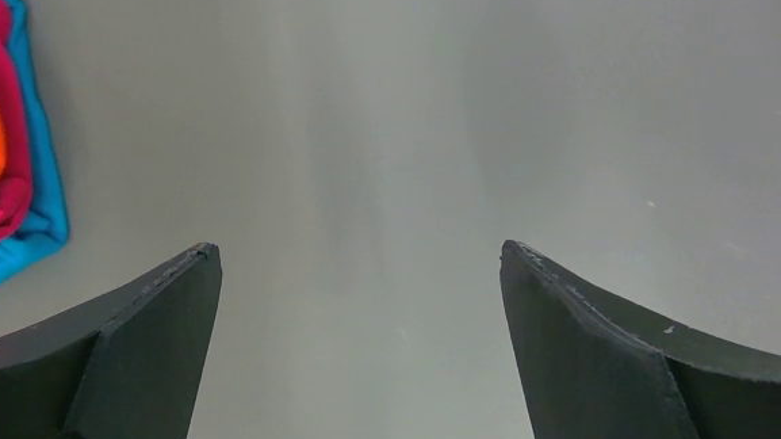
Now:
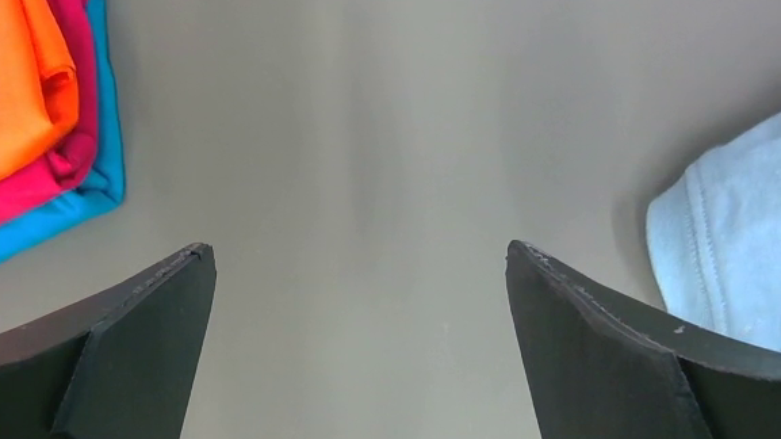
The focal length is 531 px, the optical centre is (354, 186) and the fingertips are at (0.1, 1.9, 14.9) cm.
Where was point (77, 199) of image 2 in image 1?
[17, 245]
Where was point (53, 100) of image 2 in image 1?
out of view
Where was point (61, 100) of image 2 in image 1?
out of view
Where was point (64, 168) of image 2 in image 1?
out of view
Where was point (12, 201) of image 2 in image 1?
out of view
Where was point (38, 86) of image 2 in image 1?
out of view
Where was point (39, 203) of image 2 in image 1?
out of view
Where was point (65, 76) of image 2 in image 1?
out of view
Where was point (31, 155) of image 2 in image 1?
out of view
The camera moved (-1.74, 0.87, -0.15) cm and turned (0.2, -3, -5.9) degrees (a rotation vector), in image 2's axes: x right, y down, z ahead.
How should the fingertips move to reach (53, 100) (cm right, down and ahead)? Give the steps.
In image 1: out of view, so can't triangulate
Depth by eye ≈ 29.9 cm
Right of the camera ≈ -17.2 cm
Down from the camera ≈ -4.9 cm
From the fingertips = (right, down, depth) − fingertips = (-17.2, -4.9, 29.9) − (0.1, 1.9, 14.9) = (-17.3, -6.8, 15.0) cm
Would the fingertips close on that exact spot? no
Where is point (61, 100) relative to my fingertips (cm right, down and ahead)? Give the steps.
In image 1: out of view, so can't triangulate
Depth by eye ≈ 30.2 cm
Right of the camera ≈ -16.9 cm
Down from the camera ≈ -4.9 cm
From the fingertips = (right, down, depth) − fingertips = (-16.9, -4.9, 30.2) − (0.1, 1.9, 14.9) = (-17.0, -6.8, 15.3) cm
Would the fingertips close on that exact spot? no
